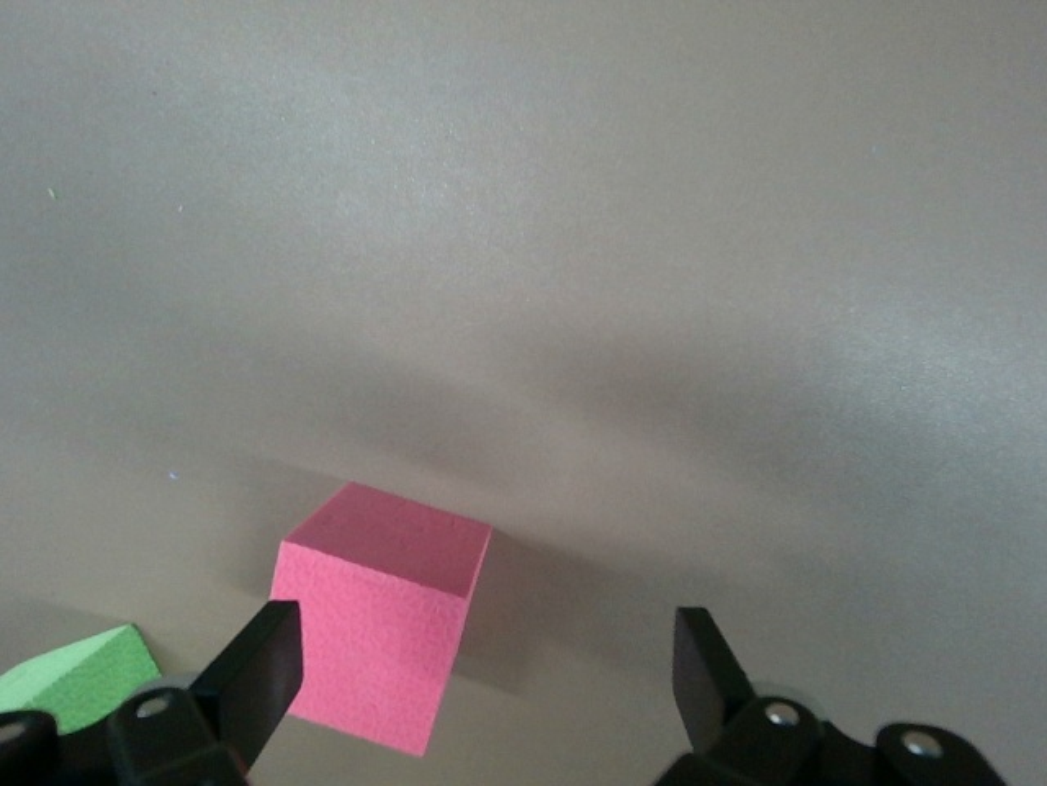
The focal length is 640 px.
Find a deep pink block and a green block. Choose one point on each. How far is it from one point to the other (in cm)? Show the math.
Deep pink block: pixel (380, 631), depth ≈ 19.7 cm
Green block: pixel (72, 682), depth ≈ 24.0 cm
Difference across the image ≈ 13.3 cm
Depth difference = 24.0 - 19.7 = 4.3 cm
Total distance = √(difference across the image² + depth difference²) = √(13.3² + 4.3²) = 14.0 cm
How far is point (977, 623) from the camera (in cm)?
24.0
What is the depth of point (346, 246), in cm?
23.3
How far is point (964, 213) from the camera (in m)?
0.21
